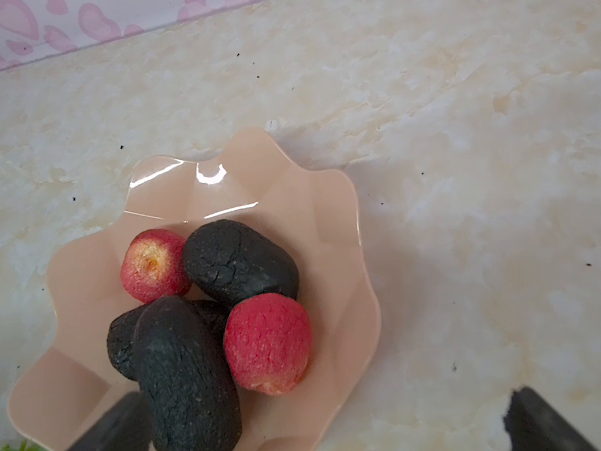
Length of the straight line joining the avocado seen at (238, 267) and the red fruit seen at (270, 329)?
about 2.3in
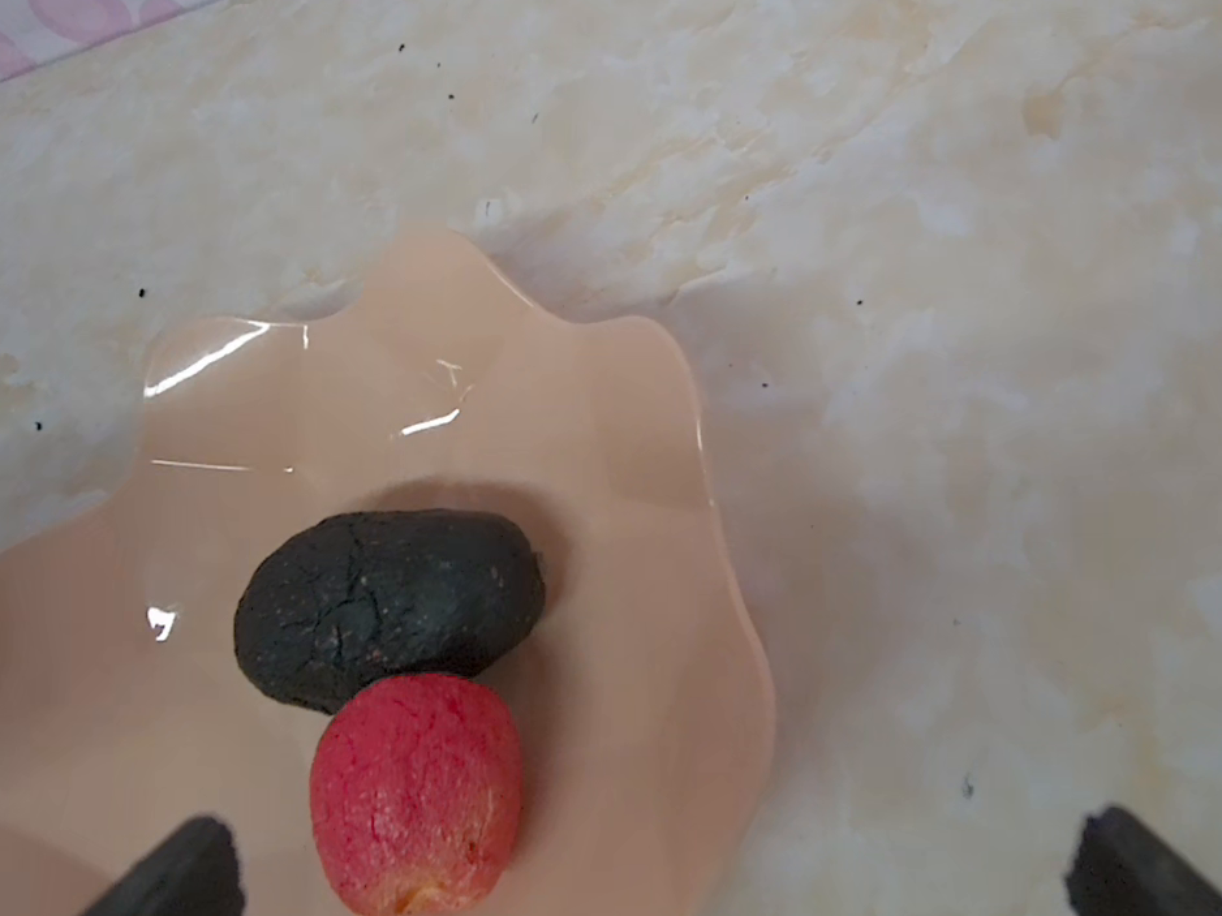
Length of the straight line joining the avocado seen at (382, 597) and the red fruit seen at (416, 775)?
about 1.9in
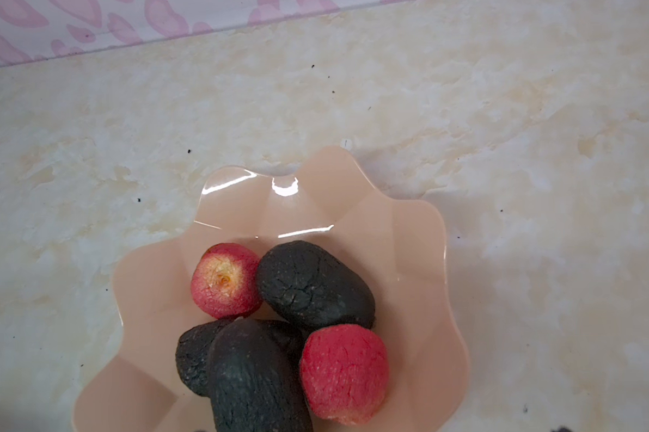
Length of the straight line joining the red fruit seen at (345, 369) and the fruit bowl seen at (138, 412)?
about 5.8in
